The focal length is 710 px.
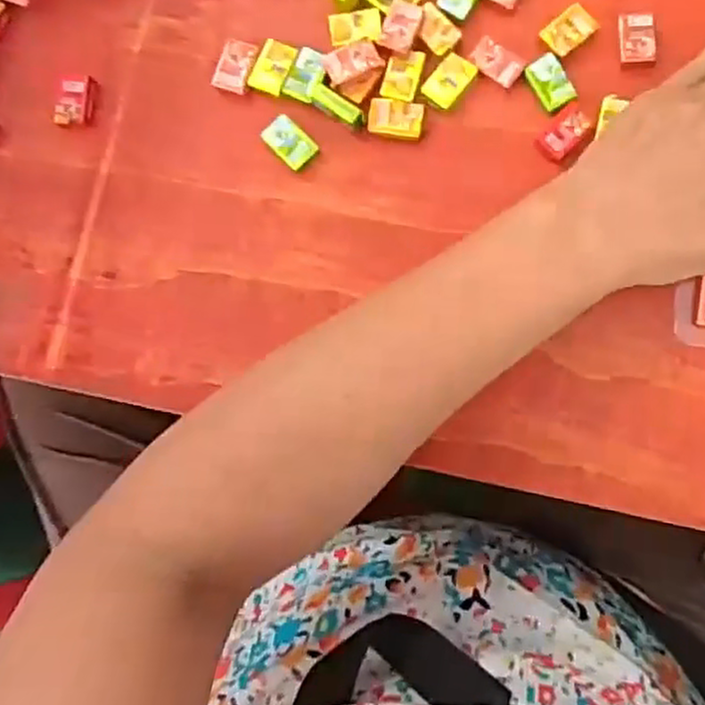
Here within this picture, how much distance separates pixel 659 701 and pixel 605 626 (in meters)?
0.045

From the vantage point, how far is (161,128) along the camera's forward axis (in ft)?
1.164

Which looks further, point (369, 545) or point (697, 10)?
point (369, 545)

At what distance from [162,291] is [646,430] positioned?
9.47 inches

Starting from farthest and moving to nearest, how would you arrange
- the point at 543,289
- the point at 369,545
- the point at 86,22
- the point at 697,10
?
the point at 369,545 → the point at 86,22 → the point at 697,10 → the point at 543,289

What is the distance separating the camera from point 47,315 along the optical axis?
362mm

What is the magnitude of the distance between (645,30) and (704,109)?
67 mm

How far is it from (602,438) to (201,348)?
0.633ft

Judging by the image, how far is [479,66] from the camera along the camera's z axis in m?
0.325

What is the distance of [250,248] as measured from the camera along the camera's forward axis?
1.144 feet

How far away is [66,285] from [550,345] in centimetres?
23.7

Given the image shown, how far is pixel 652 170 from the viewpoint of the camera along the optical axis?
10.59 inches

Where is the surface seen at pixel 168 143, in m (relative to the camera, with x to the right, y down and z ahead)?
(-0.090, -0.106, 0.354)

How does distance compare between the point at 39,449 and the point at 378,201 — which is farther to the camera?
the point at 39,449

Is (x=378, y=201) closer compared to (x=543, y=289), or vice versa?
(x=543, y=289)

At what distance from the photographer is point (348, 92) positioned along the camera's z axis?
0.331 meters

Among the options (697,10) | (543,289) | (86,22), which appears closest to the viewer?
(543,289)

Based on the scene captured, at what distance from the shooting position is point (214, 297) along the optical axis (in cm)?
34.9

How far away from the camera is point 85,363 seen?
14.14 inches

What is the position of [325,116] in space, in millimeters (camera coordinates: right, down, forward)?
(-12, -118, 341)

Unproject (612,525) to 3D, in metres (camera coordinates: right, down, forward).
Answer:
(0.159, 0.101, 0.431)

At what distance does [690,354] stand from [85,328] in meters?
0.290

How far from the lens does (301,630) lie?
39.3 cm
